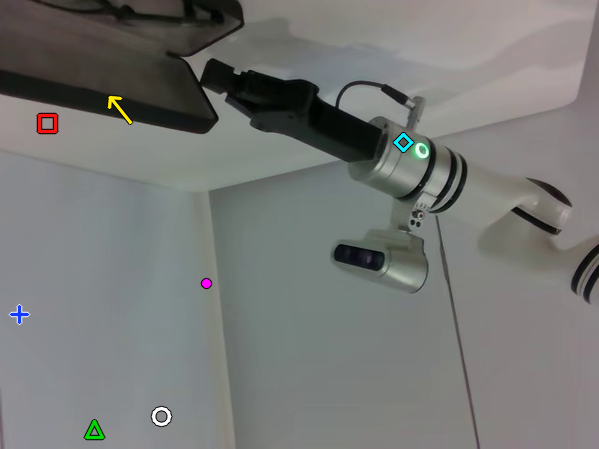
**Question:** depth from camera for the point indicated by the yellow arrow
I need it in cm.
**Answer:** 34.0 cm

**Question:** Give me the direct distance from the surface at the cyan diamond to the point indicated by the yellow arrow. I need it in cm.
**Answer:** 21.6 cm

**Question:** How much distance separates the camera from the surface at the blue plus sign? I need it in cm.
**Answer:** 60.9 cm

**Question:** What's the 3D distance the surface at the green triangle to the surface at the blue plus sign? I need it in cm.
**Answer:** 16.5 cm

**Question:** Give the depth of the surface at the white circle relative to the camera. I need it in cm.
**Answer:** 76.7 cm

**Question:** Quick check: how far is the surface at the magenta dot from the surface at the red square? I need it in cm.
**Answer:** 41.3 cm

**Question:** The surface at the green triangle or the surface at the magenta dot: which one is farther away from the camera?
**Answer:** The surface at the magenta dot

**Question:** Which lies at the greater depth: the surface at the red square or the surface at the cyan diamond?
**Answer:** The surface at the red square

